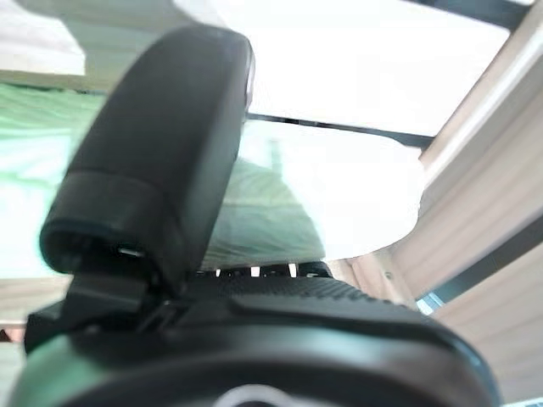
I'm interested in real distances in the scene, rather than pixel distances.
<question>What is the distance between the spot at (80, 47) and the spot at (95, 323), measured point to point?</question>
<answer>114 mm</answer>
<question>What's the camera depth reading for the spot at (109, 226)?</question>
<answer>50 mm</answer>
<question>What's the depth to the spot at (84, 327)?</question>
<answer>49 mm</answer>
